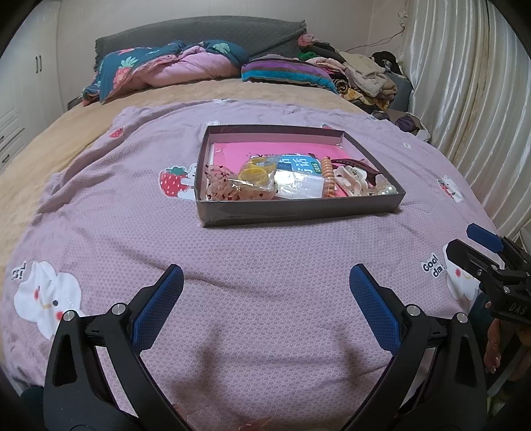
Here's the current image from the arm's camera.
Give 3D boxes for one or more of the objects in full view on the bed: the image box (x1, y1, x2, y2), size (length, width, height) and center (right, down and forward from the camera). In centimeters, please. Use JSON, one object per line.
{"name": "gray box", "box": [194, 125, 406, 227], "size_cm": [36.9, 23.9, 2.9], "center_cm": [7.8, -8.9, 33.0]}

